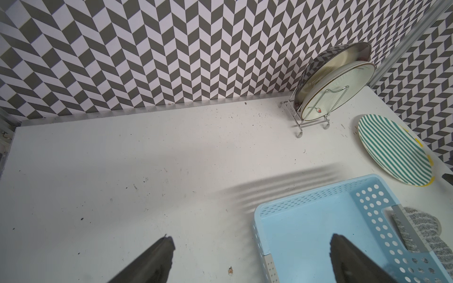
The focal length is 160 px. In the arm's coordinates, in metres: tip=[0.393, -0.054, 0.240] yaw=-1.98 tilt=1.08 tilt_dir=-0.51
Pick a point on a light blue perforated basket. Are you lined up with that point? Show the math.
Light blue perforated basket: pixel (306, 193)
Spot straight below the gripper: (213, 257)
Offset right in the image ~ 0.152 m
Offset up in the image ~ 0.088 m
Image right, in the arm's axes = (cos(yaw), sin(yaw)) = (cos(-1.98), sin(-1.98)) = (-0.398, -0.917)
Image up, in the arm's axes = (-sin(yaw), cos(yaw)) = (0.917, -0.398)
Move = offset right * image right + offset up * image up = 0.152 * (-0.398, -0.917) + 0.088 * (0.917, -0.398) = (0.020, -0.174) m
Goal = tip + move = (0.393, -0.054) + (0.020, -0.174) = (0.413, -0.228) m
Length of the move = sqrt(0.020**2 + (-0.174)**2) = 0.175 m
Lined up (within 0.02 m)? 0.175 >= 0.02, so no
